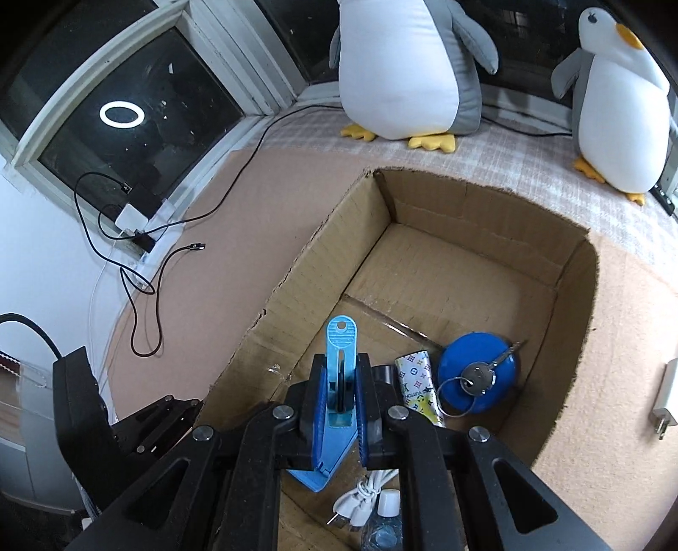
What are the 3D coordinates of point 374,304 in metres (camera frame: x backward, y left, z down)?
(-0.196, -0.026, 0.008)

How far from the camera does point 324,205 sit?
0.269 meters

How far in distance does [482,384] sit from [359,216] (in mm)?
143

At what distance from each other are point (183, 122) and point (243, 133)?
0.449 feet

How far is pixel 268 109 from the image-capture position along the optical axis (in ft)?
1.469

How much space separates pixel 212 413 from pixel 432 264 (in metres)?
0.196

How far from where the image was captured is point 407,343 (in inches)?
6.95

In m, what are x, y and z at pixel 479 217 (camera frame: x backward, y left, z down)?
(-0.156, -0.095, -0.053)

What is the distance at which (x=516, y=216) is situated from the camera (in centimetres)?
13.2

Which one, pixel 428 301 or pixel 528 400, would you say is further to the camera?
pixel 428 301

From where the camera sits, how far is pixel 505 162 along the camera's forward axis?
0.210m

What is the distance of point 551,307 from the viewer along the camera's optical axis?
5.49 inches

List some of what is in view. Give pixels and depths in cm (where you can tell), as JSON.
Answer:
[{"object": "open cardboard box", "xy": [564, 271], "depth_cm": 13.0}, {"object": "blue clip", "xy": [339, 382], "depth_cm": 10.5}, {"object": "white charger", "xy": [665, 403]}]

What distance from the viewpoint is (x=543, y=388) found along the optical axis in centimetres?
10.2

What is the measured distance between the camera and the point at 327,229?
0.173 m

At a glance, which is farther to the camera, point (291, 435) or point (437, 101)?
point (437, 101)

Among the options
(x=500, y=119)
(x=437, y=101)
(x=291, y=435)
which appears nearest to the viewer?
(x=291, y=435)

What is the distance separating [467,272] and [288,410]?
0.519 feet
